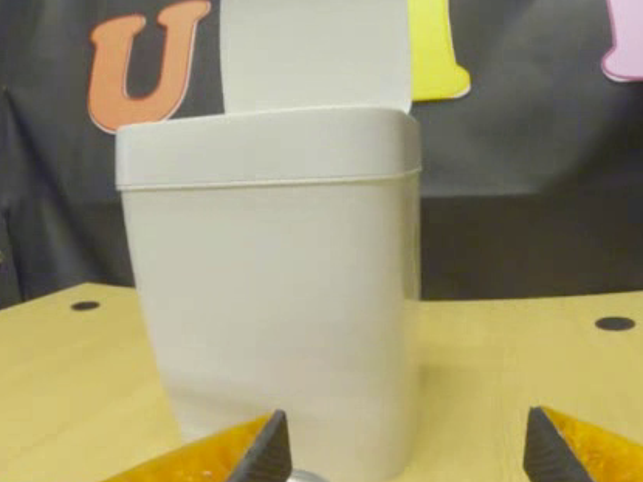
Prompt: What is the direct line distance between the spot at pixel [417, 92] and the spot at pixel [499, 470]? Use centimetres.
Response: 63.2 cm.

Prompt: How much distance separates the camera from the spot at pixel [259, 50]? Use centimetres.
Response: 46.0 cm.

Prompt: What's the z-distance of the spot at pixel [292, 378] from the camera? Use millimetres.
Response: 312 mm.

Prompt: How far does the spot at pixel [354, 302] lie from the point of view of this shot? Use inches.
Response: 11.7 in.

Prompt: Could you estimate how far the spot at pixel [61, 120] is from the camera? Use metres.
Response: 1.005 m.

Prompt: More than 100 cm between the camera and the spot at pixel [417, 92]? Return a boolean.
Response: False

